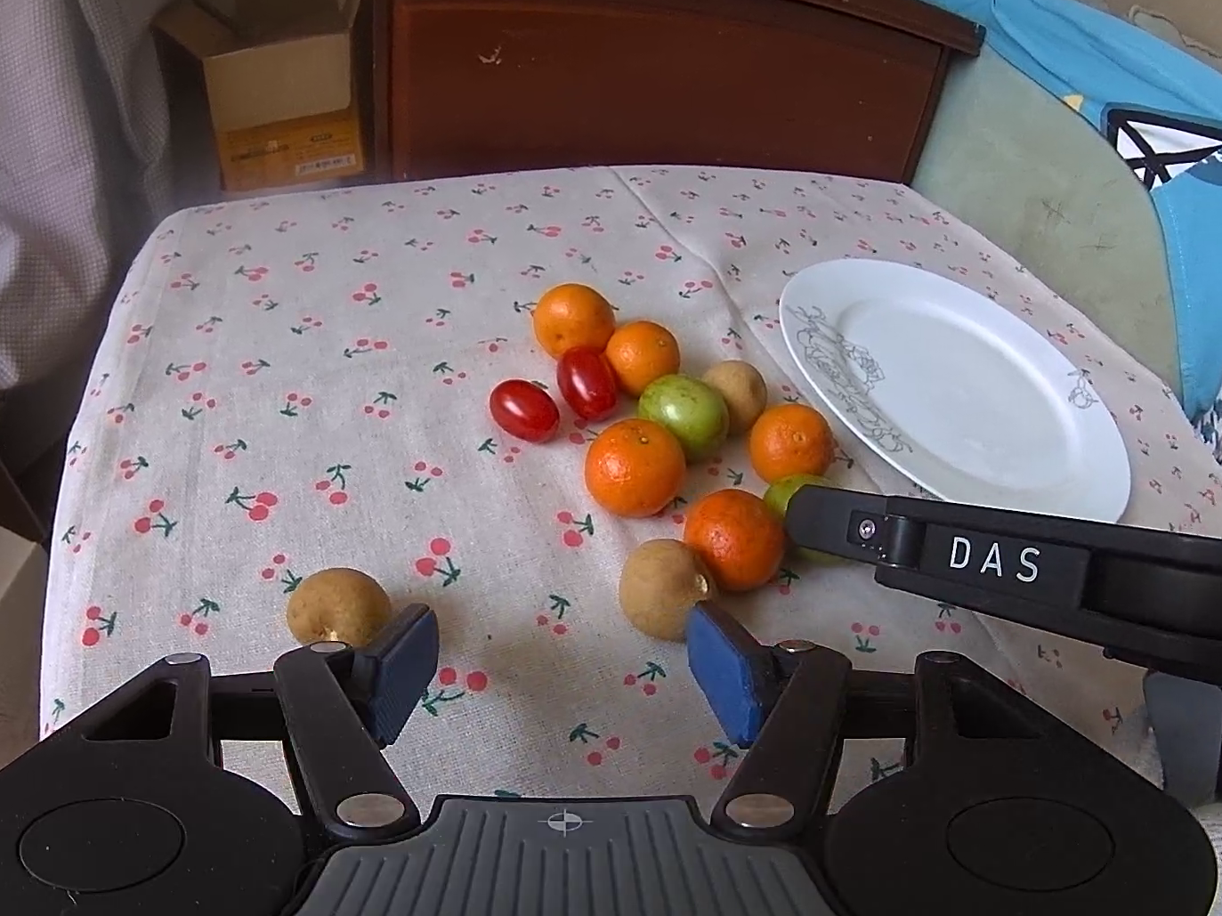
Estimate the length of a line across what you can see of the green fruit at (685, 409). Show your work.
Actual size: about 3.1 cm
Edges: (654, 382), (722, 442)
Size in the image = sqrt((722 - 654)^2 + (442 - 382)^2) = 91 px
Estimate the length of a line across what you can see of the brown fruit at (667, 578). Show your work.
Actual size: about 2.7 cm
Edges: (636, 627), (688, 547)
Size in the image = sqrt((688 - 636)^2 + (627 - 547)^2) = 95 px
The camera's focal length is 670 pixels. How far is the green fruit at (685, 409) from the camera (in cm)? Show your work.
Distance = focal length * actual size / size in the image = 670 * 3.1 / 91 = 22.8 cm
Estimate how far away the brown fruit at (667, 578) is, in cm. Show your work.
Distance = focal length * actual size / size in the image = 670 * 2.7 / 95 = 19.0 cm
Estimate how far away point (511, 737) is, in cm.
16.2
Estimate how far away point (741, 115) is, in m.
0.432
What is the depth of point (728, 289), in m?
0.320
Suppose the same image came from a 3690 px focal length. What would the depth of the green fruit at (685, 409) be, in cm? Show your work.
Distance = focal length * actual size / size in the image = 3690 * 3.1 / 91 = 125.7 cm
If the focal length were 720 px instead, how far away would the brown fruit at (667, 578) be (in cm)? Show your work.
Distance = focal length * actual size / size in the image = 720 * 2.7 / 95 = 20.5 cm
